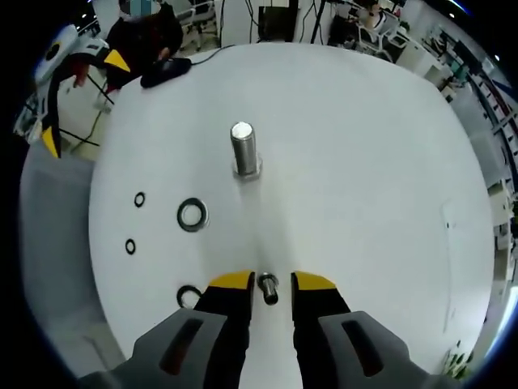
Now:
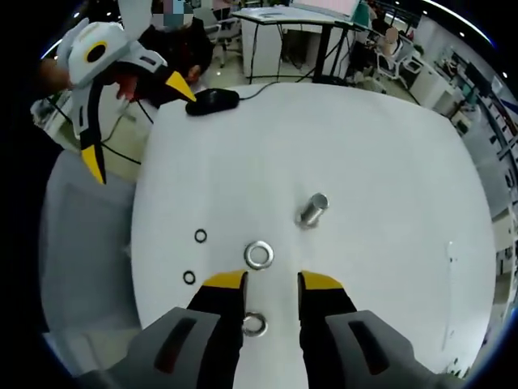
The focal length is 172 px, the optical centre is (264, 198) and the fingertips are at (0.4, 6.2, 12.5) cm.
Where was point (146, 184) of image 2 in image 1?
[105, 162]
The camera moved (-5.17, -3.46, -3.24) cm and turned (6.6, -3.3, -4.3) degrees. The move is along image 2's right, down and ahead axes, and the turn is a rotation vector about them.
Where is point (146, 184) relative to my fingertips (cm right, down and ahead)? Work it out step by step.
Match in image 1: (105, 162)
Lens distortion: too large to triangulate
Estimated depth ≈ 23.6 cm
Right of the camera ≈ -19.4 cm
Down from the camera ≈ -2.3 cm
From the fingertips = (right, down, depth) − fingertips = (-19.4, -2.3, 23.6) − (0.4, 6.2, 12.5) = (-19.8, -8.5, 11.1) cm
Between the fingers? no
